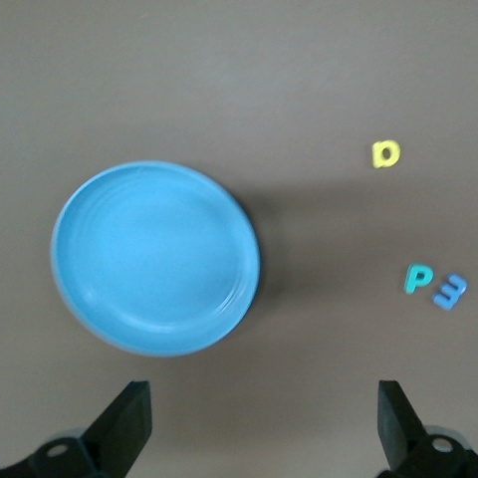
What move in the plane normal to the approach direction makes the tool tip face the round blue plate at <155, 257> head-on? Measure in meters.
Left: 0.125 metres; up: 0.028 metres

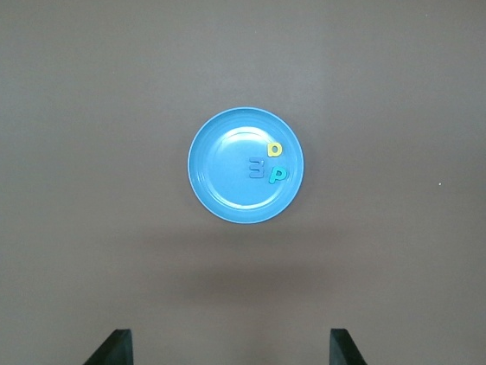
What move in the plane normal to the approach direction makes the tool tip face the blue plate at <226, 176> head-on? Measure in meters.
Left: 0.038 metres; up: 0.083 metres

